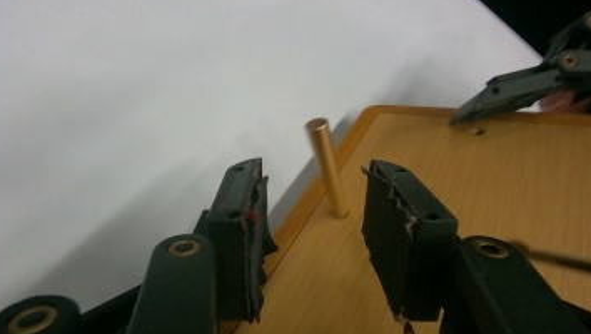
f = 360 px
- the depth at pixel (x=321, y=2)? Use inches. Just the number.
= 10.2
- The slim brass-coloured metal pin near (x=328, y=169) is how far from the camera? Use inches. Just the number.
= 4.9
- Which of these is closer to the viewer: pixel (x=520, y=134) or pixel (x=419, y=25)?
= pixel (x=520, y=134)
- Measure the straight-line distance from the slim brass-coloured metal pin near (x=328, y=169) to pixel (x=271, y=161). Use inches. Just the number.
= 2.1
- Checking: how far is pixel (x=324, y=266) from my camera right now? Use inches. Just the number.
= 4.9
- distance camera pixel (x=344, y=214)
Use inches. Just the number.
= 5.5
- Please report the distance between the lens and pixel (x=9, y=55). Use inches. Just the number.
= 5.4
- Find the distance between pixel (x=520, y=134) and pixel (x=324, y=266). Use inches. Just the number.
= 3.9
